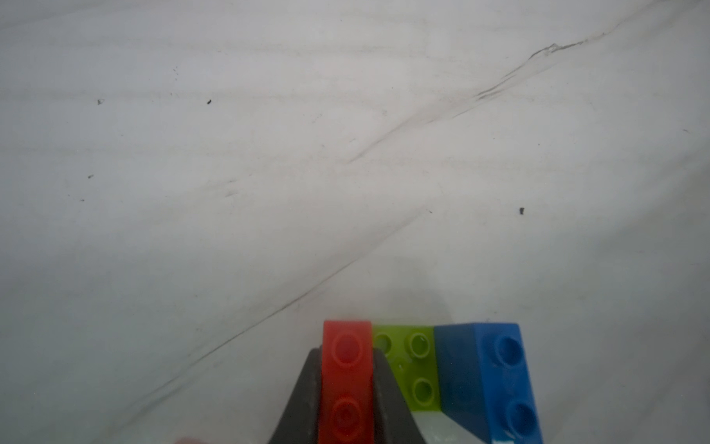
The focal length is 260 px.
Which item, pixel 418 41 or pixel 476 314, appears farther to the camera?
pixel 418 41

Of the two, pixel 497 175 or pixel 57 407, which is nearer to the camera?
pixel 57 407

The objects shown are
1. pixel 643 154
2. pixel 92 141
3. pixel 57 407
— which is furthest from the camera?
pixel 643 154

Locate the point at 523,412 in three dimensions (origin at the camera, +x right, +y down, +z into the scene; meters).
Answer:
(0.048, 0.050, 0.077)

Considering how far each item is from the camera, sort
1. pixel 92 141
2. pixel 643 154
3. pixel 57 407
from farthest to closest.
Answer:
1. pixel 643 154
2. pixel 92 141
3. pixel 57 407

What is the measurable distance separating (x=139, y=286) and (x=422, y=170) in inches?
6.28

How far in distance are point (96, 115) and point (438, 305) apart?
0.738ft

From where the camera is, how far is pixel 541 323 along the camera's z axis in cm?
13.5

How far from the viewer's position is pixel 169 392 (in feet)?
0.37

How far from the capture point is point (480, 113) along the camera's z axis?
0.18 meters

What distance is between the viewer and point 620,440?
0.12 m

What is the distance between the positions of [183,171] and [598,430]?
236mm

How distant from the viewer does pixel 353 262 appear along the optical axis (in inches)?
5.41

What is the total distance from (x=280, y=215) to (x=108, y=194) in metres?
0.10

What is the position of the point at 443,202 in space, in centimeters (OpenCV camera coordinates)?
(5.1, -1.1, 15.3)

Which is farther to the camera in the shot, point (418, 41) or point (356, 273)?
point (418, 41)

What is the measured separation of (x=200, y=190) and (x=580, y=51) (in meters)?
0.29

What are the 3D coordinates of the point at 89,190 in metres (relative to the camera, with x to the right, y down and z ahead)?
(-0.145, -0.016, 0.138)

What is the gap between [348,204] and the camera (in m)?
0.15

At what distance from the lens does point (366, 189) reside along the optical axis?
152 millimetres

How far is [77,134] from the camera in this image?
0.490 feet

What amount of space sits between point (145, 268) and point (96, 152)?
3.02 inches

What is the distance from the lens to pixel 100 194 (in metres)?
0.14
